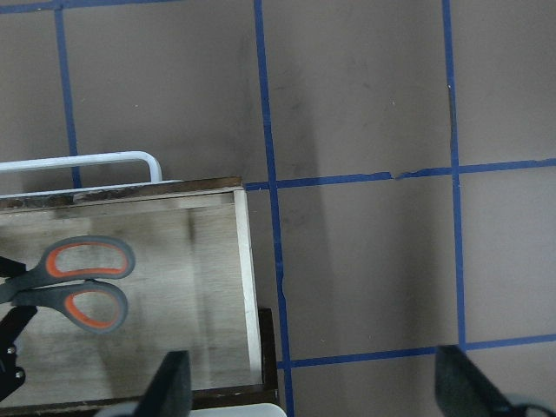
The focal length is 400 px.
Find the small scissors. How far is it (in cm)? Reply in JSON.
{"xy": [16, 290], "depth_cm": 34.0}
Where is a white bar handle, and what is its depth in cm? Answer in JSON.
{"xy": [134, 155], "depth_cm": 36.9}
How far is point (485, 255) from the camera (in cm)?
53.0
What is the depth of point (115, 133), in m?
0.502
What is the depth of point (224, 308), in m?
0.402
